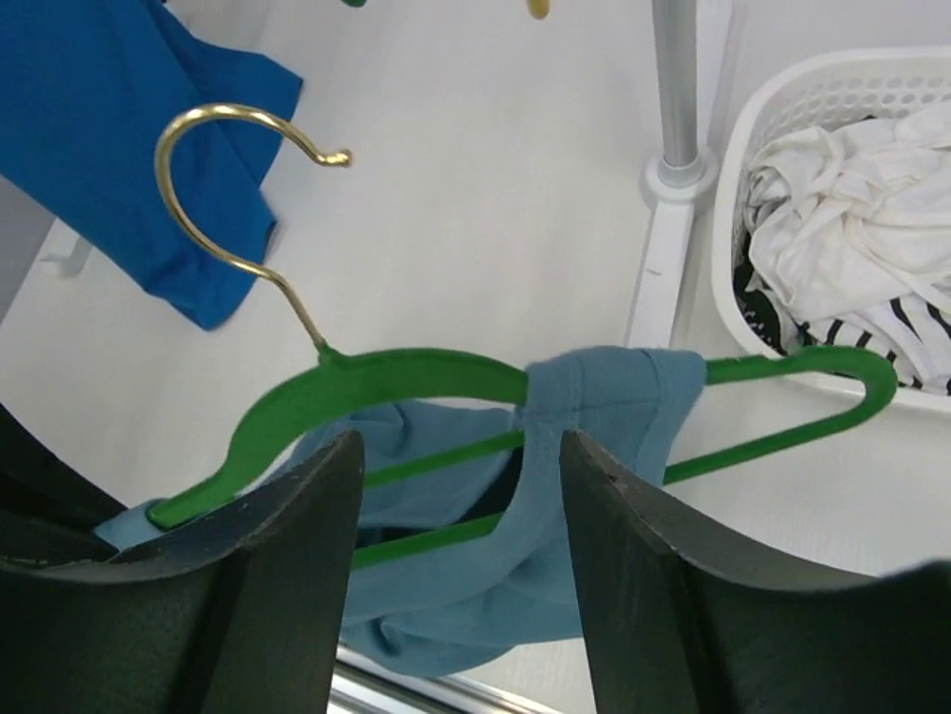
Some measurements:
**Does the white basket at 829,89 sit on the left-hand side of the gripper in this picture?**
No.

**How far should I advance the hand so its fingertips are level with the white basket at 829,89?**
32.1 cm.

